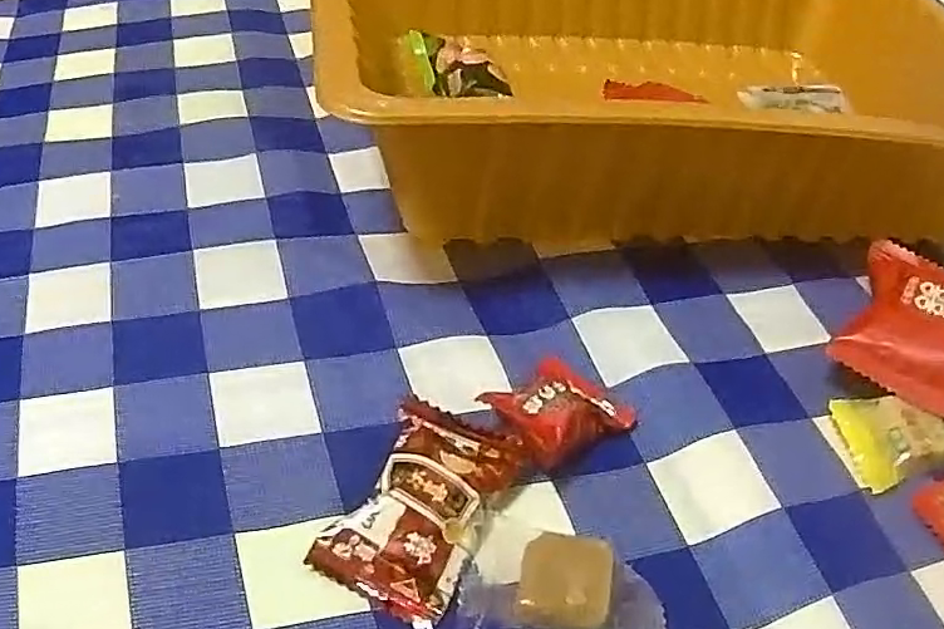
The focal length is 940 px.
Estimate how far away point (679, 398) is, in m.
0.268
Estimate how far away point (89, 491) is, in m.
0.223
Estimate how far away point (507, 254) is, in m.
0.307
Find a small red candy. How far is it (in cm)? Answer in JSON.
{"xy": [555, 411], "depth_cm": 24.2}
